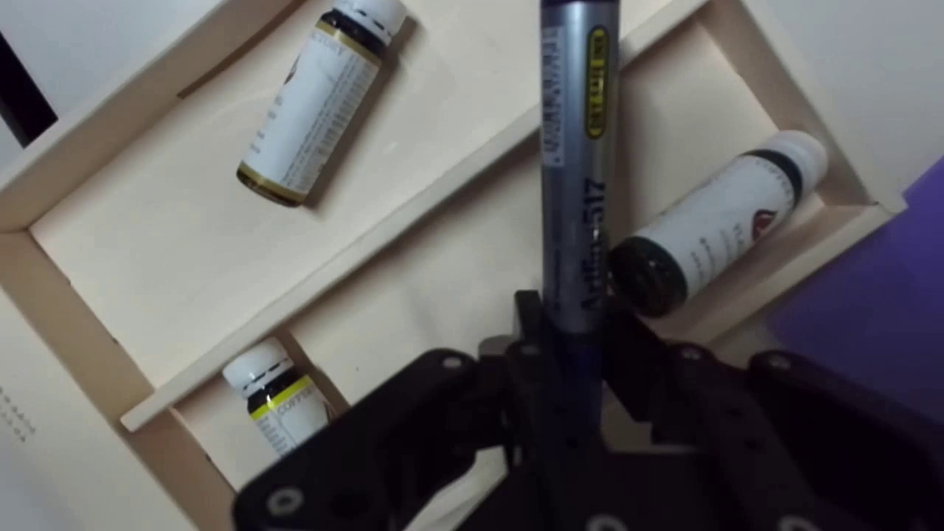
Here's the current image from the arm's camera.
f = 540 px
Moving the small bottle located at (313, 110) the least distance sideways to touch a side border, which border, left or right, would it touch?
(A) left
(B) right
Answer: (A)
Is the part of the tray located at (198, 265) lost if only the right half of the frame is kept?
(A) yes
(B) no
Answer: (A)
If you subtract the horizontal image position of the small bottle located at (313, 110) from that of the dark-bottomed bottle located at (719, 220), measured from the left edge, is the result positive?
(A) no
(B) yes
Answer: (B)
